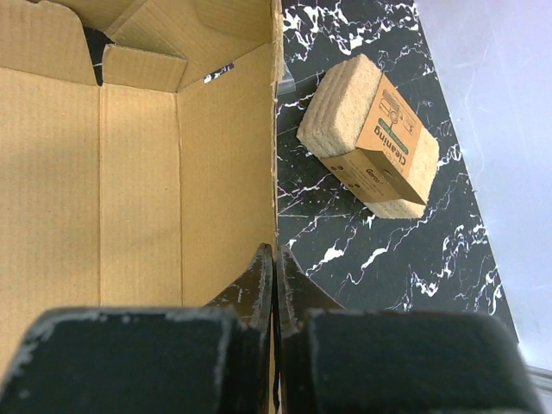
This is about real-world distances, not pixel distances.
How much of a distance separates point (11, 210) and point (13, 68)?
7.5 cm

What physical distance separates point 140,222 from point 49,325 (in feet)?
0.612

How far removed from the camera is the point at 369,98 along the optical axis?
31.3 cm

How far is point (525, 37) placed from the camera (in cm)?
43.0

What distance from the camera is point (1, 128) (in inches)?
6.74

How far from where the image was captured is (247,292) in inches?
3.57

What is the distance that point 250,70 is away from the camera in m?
0.179

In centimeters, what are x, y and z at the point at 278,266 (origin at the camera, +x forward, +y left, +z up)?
(11.4, 0.0, -1.9)

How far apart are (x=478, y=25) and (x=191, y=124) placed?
0.453 m

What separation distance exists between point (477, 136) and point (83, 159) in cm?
53.5

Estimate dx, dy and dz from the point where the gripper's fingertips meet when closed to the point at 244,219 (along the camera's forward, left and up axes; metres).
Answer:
(0.029, 0.017, 0.015)

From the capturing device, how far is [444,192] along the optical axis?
49.0 centimetres

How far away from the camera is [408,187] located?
291 mm

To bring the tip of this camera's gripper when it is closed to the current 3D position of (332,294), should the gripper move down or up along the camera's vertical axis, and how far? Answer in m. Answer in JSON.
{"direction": "down", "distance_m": 0.062}

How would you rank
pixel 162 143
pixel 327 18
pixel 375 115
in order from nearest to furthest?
pixel 162 143 → pixel 375 115 → pixel 327 18

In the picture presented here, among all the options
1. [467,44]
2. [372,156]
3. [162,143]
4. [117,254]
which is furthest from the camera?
[467,44]

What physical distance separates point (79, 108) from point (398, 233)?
1.135ft

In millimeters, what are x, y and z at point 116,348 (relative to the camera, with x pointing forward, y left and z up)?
(32, 16, -13)

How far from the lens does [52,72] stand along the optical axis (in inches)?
7.27

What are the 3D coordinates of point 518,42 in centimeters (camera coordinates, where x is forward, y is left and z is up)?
(43.7, -31.3, 22.0)

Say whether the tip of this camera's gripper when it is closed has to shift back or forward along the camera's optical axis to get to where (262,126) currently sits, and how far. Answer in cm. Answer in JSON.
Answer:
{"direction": "forward", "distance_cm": 2.4}

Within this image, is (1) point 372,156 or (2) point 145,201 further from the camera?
(1) point 372,156

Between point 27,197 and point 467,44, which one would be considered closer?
point 27,197

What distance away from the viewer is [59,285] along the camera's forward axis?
0.180 m

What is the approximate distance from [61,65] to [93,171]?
5.9cm

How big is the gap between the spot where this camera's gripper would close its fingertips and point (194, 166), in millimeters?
95

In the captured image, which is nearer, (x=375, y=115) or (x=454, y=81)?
(x=375, y=115)
